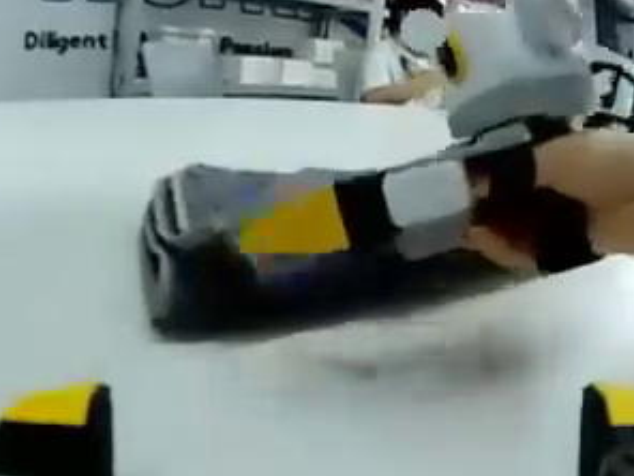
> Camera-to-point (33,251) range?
0.268 m
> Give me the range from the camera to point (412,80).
1.770 m
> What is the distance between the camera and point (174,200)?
0.265 m
